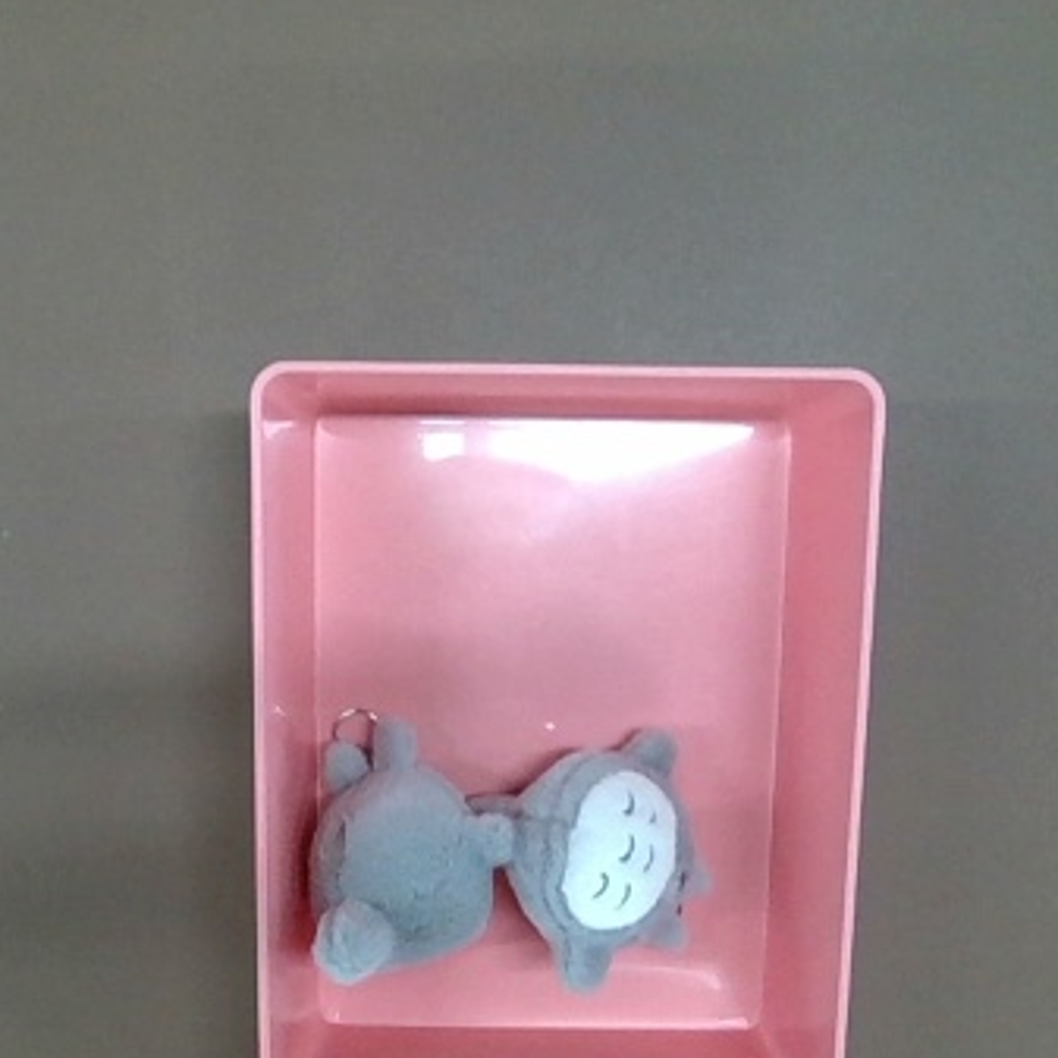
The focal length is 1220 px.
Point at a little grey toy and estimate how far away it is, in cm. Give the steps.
Location: (604, 861)
Edges: (564, 757), (655, 943)
Size in pixels = sqrt((655 - 564)^2 + (943 - 757)^2) = 207 px
True size ≈ 9.4 cm
Depth = focal length * true size / size in pixels = 1220 * 9.4 / 207 = 55.4 cm
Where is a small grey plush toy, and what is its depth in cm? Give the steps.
Location: (409, 858)
Edges: (411, 729), (411, 962)
Size in pixels = 962 - 729 = 233 px
True size ≈ 10.4 cm
Depth = focal length * true size / size in pixels = 1220 * 10.4 / 233 = 54.5 cm
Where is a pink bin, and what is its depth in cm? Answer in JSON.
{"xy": [541, 563], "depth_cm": 56.2}
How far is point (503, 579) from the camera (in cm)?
56.4
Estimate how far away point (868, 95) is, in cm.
52.5
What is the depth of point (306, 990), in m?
0.569
